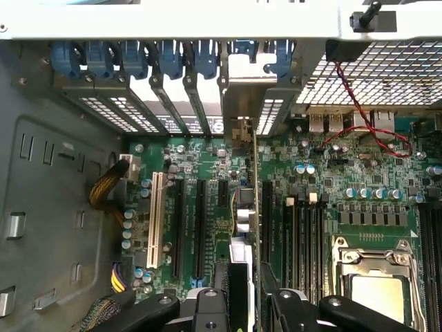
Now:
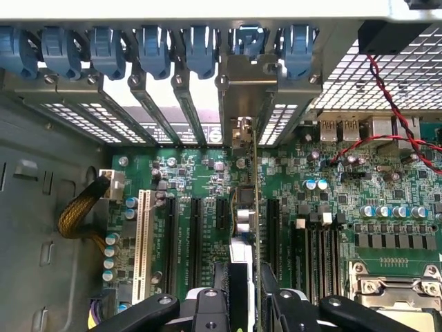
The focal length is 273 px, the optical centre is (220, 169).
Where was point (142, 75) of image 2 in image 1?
[160, 76]
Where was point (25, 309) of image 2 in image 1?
[66, 261]
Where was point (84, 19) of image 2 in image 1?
[123, 38]
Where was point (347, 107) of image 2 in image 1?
[330, 102]
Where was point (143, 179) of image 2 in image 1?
[156, 163]
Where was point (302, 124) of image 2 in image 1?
[293, 116]
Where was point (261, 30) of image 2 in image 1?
[252, 42]
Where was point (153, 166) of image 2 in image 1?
[165, 152]
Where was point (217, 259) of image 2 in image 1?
[219, 232]
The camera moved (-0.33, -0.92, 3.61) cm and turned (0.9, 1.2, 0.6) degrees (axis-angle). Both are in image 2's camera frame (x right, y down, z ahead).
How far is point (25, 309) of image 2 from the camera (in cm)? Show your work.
Same point in image 1: (66, 261)
Lens distortion: small
Corrected for the turn = (66, 261) rotated by (-0.9, -1.2, -0.6) degrees = (59, 269)
Disparity in y = 269 − 309 = -40 px
Pixels from centre = 269 − 169 = 100 px
Depth = (focal length × move down − pixels from centre × move ahead) ÷ disparity = (273 × (-0.92) − 100 × 3.61) ÷ (-40) = (-251.16 − 361) ÷ (-40) = -612.16 ÷ (-40) = 15.3 cm
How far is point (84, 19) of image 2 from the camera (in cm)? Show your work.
Same point in image 1: (123, 38)
Lens distortion: small
Corrected for the turn = (123, 38) rotated by (-0.9, -1.2, -0.6) degrees = (116, 43)
Disparity in x = 116 − 84 = 32 px
Pixels from centre = 116 − 220 = -104 px
Depth = (focal length × move right − pixels from centre × move ahead) ÷ disparity = (273 × (-0.33) − (-104) × 3.61) ÷ 32 = (-90.09 − (-375.44)) ÷ 32 = 285.35 ÷ 32 = 8.9 cm
